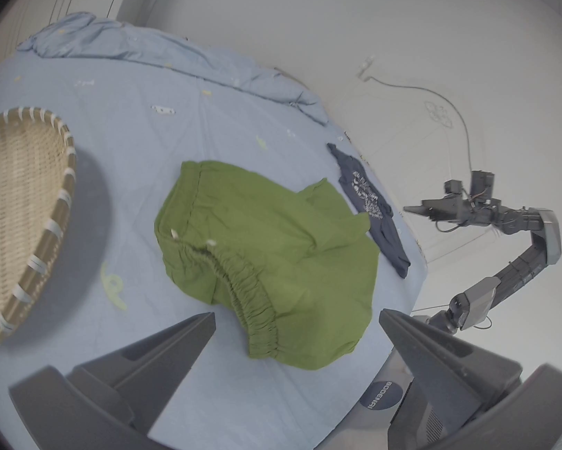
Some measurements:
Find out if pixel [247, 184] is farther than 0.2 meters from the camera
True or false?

True.

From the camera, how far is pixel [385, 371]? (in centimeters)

The estimated depth of pixel [385, 371] from the camera is 25.6 centimeters.

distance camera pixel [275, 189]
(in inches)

The camera sees pixel [275, 189] at a depth of 11.3 inches.

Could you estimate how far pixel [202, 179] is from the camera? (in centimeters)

From the viewpoint of this photo, pixel [202, 179] is 24.7 centimeters away.

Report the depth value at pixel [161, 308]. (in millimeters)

The camera sees pixel [161, 308] at a depth of 160 millimeters.

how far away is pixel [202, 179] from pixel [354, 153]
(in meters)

Going straight from pixel [354, 153] to pixel [202, 179] covers 0.998 meters.

